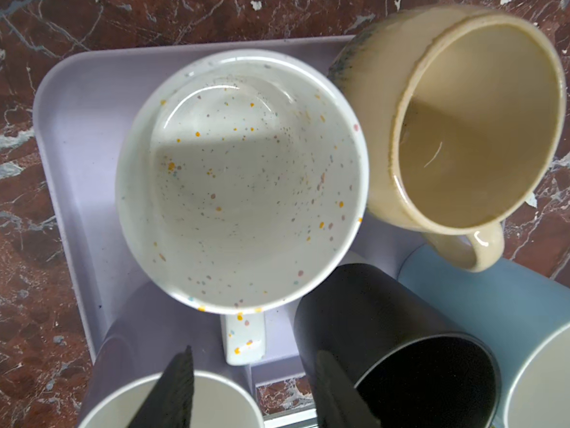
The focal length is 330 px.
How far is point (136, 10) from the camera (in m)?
0.18
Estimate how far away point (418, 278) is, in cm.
24.1
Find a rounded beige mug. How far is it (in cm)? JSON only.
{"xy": [469, 123], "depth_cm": 17.4}
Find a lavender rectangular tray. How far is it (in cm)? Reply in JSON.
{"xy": [71, 98], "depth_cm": 17.7}
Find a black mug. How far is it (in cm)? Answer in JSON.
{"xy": [409, 375], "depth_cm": 20.0}
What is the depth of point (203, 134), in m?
0.18
